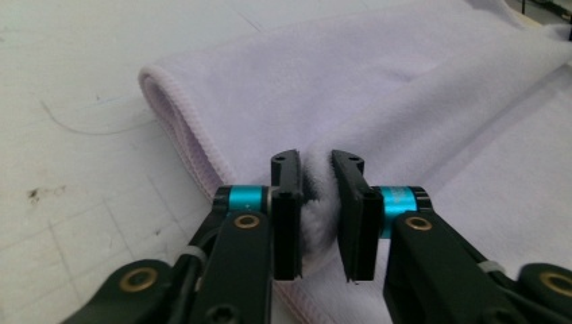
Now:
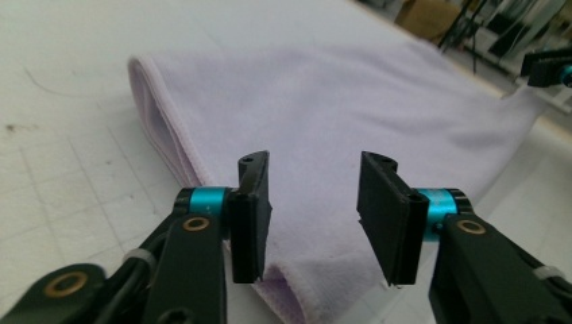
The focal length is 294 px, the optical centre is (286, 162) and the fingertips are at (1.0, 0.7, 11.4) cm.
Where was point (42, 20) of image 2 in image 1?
[52, 26]
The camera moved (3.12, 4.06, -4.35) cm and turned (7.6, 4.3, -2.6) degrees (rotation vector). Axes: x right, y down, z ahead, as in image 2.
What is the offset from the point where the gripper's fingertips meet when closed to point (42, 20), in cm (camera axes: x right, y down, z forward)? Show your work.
In image 1: (52, 26)
Lens distortion: small
Corrected for the turn = (52, 26) rotated by (-7.6, -4.3, 2.6) degrees = (34, 53)
Disparity in y = 53 - 20 = 33 px
Pixels from centre = 53 - 162 = -109 px
Depth = (focal length × move down - pixels from centre × move ahead) / disparity = (294 × 4.06 - (-109) × (-4.35)) / 33 = (1193.64 - 474.15) / 33 = 719.49 / 33 = 21.8 cm
Right of the camera ≈ -18.3 cm
Down from the camera ≈ -10.5 cm
From the fingertips = (right, down, depth) - fingertips = (-18.3, -10.5, 21.8) - (1.0, 0.7, 11.4) = (-19.3, -11.2, 10.4) cm
If I closed now, would that point be between the fingertips? no
